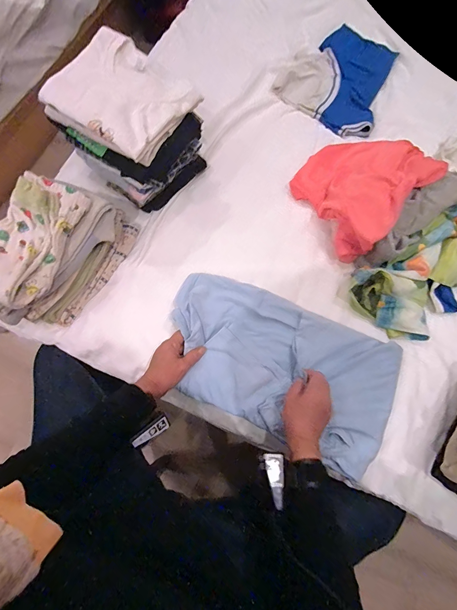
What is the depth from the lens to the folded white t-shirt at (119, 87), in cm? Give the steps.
Opposite edges: (48, 79), (152, 162)
True size across the view ≈ 24.3 cm
Size in pixels = √((152 − 48)² + (162 − 79)²) = 133 px
Focal length ≈ 310 px
Distance = focal length × true size / size in pixels = 310 × 24.3 / 133 = 56.6 cm
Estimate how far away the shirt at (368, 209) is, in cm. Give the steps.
Opposite edges: (341, 261), (441, 160)
True size across the view ≈ 30.2 cm
Size in pixels = √((441 − 341)² + (261 − 160)²) = 142 px
Distance = focal length × true size / size in pixels = 310 × 30.2 / 142 = 65.9 cm
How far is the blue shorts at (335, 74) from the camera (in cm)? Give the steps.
Opposite edges: (276, 78), (373, 127)
True size across the view ≈ 29.1 cm
Size in pixels = √((373 − 276)² + (127 − 78)²) = 109 px
Distance = focal length × true size / size in pixels = 310 × 29.1 / 109 = 82.8 cm
